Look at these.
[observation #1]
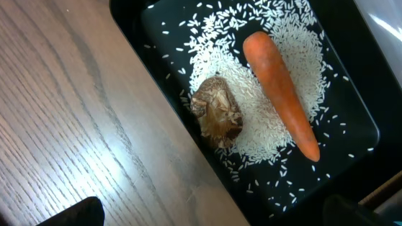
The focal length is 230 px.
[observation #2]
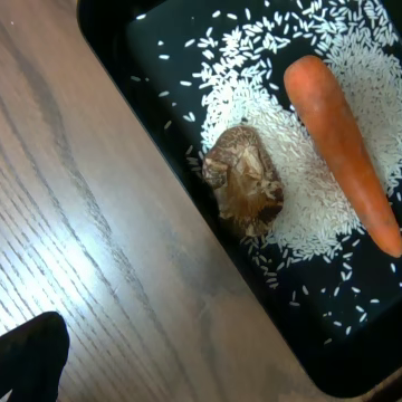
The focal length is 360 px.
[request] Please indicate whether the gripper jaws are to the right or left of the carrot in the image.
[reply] left
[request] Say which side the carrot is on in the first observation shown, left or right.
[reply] right
